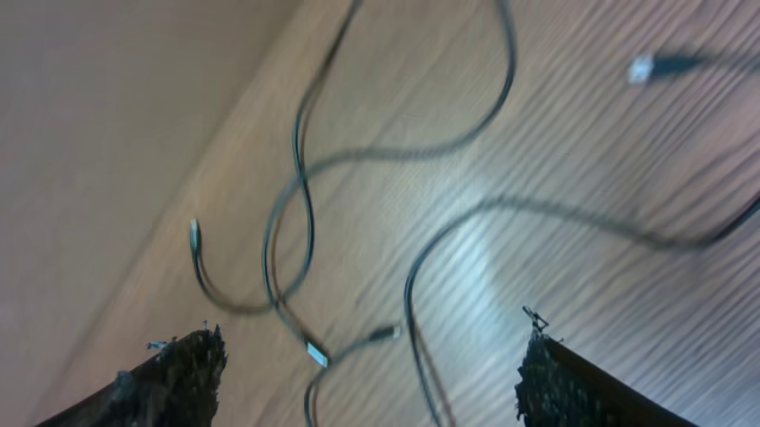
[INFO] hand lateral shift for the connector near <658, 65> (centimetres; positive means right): 20
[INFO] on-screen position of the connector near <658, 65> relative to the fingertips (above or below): above
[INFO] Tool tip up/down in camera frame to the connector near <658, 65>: up
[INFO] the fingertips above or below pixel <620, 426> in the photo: above
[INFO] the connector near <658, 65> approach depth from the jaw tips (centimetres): 23
